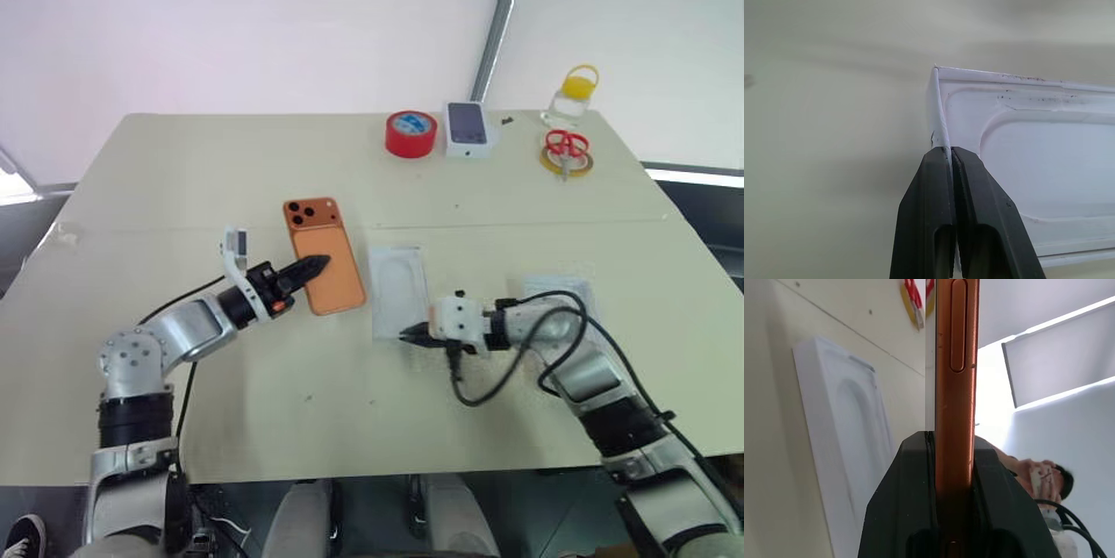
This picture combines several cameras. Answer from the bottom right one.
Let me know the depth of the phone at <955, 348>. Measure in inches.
2.6 inches from the camera.
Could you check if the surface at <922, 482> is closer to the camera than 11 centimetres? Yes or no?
yes
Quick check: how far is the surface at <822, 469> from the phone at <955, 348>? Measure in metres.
approx 0.151 metres
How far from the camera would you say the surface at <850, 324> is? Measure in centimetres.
Approximately 30.6 centimetres.
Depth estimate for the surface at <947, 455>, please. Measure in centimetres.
The depth is 6.8 centimetres.
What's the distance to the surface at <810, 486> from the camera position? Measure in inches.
6.8 inches or so.
